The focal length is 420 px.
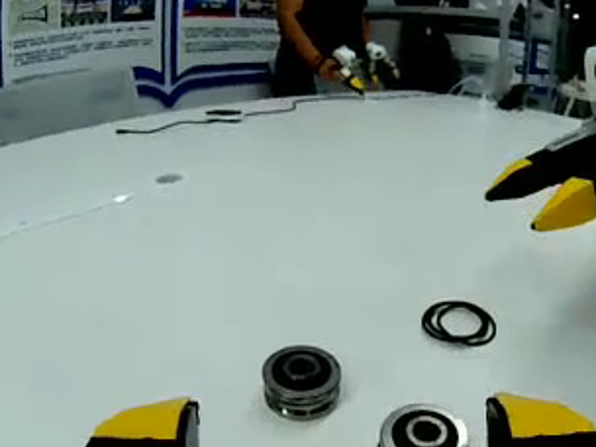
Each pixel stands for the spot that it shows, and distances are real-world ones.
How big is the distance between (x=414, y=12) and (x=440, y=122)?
1.714 meters

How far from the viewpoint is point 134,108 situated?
3.582ft

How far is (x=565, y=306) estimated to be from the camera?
0.273 m

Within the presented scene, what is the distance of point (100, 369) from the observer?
227mm

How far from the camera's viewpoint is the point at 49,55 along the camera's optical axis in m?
1.678

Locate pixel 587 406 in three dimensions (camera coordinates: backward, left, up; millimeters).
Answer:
(-181, -164, -109)

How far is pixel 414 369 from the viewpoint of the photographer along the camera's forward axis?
231mm

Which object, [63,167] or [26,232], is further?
[63,167]

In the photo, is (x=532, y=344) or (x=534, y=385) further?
(x=532, y=344)

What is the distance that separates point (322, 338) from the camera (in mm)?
262

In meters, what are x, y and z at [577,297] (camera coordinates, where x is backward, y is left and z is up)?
(-0.283, -0.227, -0.063)

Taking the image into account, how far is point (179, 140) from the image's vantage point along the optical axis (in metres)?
0.788

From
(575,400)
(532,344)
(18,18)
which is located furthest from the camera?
(18,18)

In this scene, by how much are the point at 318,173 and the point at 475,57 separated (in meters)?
2.322

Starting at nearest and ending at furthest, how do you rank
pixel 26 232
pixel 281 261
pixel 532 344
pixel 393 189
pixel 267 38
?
pixel 532 344
pixel 281 261
pixel 26 232
pixel 393 189
pixel 267 38

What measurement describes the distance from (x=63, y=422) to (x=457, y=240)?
36.2 cm

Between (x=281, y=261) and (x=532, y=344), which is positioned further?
(x=281, y=261)

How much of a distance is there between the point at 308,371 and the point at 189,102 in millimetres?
2412

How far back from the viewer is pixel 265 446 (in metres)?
0.184

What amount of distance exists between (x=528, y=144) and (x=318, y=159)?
50.3 cm

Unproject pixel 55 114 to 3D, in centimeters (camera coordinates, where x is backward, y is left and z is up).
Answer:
(-91.7, 62.9, 27.1)

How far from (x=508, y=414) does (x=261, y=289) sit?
0.799ft

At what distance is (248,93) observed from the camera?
2635mm
